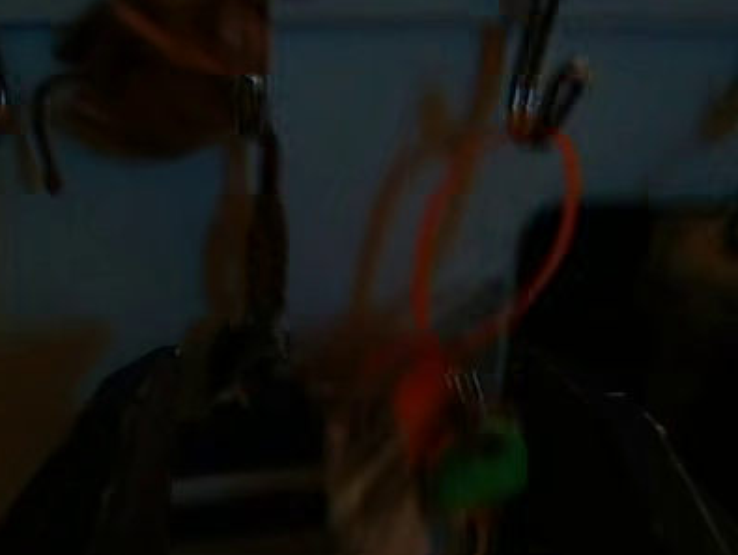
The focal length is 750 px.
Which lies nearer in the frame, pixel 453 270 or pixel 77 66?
pixel 77 66

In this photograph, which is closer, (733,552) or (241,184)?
(733,552)

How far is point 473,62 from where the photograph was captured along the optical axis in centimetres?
12.1

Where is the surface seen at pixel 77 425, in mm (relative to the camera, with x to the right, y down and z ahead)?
(-33, 17, 82)

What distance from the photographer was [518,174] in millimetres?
133

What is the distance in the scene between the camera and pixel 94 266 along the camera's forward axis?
0.416 feet

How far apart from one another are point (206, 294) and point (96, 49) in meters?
0.046

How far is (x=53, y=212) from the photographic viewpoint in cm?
12.1

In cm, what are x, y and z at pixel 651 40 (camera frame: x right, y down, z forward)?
(4.4, -3.8, 12.4)

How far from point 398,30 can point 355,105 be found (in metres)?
0.013

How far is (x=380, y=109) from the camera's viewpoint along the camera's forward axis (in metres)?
0.123

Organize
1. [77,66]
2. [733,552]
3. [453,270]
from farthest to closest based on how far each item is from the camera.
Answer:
[453,270] → [77,66] → [733,552]

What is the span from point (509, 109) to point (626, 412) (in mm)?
57

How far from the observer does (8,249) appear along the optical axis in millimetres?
123

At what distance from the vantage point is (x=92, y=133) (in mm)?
115

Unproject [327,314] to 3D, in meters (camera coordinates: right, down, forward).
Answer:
(-0.008, 0.007, 0.138)

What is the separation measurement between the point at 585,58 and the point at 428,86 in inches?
1.00

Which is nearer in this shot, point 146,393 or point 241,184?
point 146,393

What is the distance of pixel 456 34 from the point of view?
0.388 ft

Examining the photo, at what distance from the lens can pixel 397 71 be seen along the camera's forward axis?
0.394 feet

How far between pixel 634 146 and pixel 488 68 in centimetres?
3.1

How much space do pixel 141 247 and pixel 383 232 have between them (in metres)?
0.043

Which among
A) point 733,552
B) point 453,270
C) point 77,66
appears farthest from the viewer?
point 453,270
